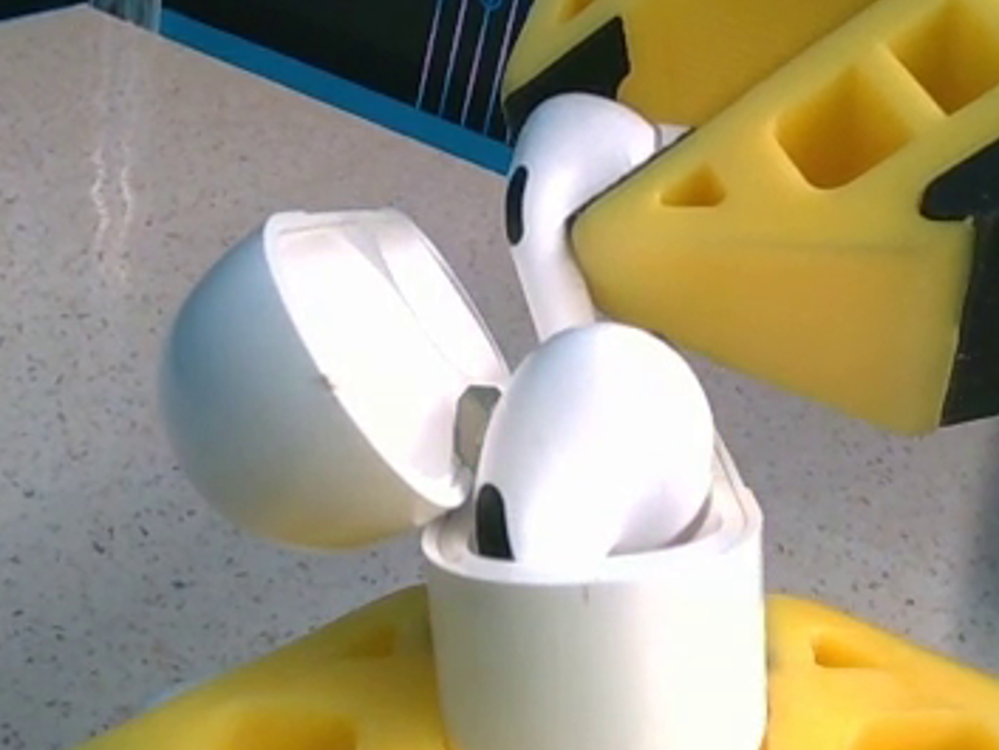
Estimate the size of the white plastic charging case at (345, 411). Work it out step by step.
Actual size ≈ 2.0 cm
Edge pixels: (236, 247), (421, 525)
Size in the image = √((421 − 236)² + (525 − 247)²) = 334 px
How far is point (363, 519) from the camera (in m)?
0.066
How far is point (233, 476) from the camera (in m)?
0.065
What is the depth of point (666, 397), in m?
0.069
